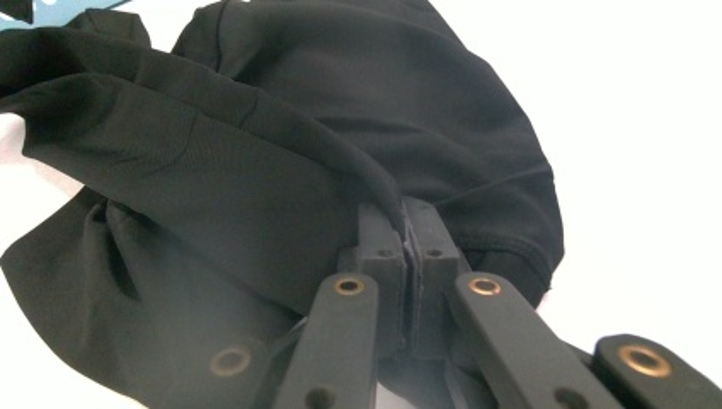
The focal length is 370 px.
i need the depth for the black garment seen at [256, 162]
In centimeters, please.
14.2
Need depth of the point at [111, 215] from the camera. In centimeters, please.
15.3
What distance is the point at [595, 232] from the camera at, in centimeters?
14.7
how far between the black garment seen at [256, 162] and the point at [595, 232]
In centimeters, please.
13.6
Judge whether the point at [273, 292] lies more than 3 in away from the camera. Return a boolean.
True
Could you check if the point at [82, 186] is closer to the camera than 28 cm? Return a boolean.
True
